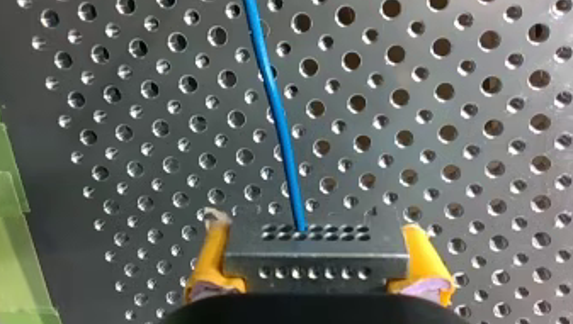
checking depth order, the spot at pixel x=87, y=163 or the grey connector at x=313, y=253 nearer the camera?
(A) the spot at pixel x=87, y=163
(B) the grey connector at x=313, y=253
B
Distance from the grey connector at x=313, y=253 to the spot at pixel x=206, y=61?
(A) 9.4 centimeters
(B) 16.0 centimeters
B
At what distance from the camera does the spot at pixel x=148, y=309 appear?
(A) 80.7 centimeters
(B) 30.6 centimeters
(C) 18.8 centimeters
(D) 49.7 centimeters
B
